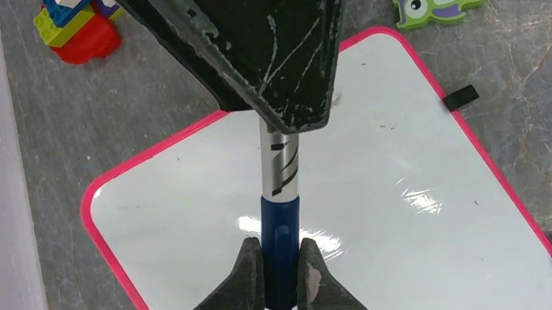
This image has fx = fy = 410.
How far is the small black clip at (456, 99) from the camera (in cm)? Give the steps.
Physical size ≈ 2.9 cm
Edges: (445, 106), (475, 89)
Size in the image = √((475 − 445)² + (106 − 89)²) = 34 px
Depth = focal length × physical size / size in the image = 410 × 2.9 / 34 = 35.0 cm
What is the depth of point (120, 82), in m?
0.477
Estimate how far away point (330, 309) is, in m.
0.084
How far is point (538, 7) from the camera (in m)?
0.319
